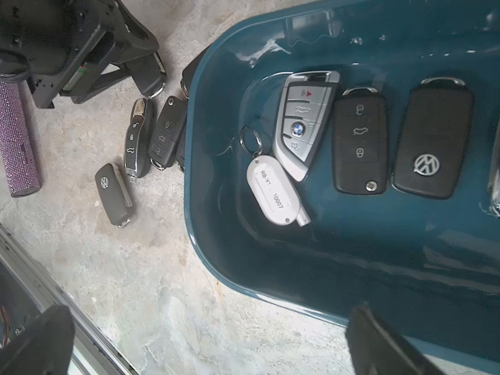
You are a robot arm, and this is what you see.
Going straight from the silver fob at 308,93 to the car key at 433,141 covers 8.2 cm.
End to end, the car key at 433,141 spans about 7.2 cm.
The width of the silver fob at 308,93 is 3.6 cm.
